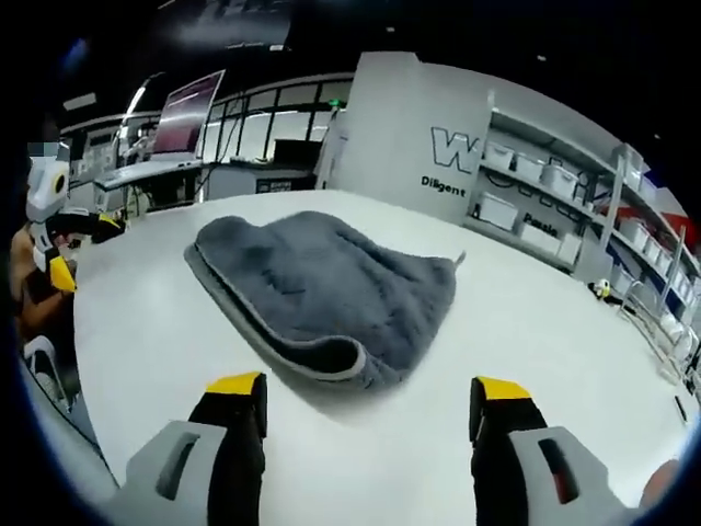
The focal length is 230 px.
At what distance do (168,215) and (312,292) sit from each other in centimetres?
49.4

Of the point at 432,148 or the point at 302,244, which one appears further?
the point at 432,148

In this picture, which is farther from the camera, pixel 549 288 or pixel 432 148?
pixel 432 148

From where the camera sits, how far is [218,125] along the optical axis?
4206 millimetres

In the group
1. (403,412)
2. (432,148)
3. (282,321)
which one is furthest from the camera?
(432,148)

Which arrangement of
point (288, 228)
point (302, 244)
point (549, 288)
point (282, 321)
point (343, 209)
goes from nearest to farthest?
point (282, 321)
point (302, 244)
point (288, 228)
point (549, 288)
point (343, 209)

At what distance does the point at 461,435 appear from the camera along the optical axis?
133 mm

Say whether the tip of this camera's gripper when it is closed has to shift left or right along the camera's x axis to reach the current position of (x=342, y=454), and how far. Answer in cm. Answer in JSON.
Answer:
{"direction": "left", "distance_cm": 2.4}

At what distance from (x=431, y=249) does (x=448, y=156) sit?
2.31 m

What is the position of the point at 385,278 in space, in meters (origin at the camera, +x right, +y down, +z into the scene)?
(0.030, 0.008, 0.302)

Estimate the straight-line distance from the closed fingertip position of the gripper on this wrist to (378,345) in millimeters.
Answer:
69

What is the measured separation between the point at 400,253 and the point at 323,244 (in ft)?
0.42

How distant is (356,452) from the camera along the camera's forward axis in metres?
0.12

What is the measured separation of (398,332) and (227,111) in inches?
255.66

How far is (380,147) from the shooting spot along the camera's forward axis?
2469 mm

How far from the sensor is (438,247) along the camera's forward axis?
580 mm

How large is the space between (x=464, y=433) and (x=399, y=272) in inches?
9.21

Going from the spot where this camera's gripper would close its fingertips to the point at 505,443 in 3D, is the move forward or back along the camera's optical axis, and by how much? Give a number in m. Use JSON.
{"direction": "back", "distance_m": 0.079}

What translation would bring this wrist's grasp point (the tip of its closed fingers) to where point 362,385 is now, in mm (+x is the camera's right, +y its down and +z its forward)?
(-11, 25, 25)

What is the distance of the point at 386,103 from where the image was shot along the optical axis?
2244 millimetres

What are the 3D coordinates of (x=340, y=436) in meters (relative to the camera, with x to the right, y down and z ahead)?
(-0.014, 0.107, 0.125)

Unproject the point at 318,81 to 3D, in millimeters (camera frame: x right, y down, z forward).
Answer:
(-764, -3346, 2995)

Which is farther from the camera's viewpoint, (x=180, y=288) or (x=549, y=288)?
(x=549, y=288)

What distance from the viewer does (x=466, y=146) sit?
7.094 ft

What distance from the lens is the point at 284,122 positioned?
11.609 ft

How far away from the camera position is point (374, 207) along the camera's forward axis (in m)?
0.90

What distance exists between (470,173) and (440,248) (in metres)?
2.21
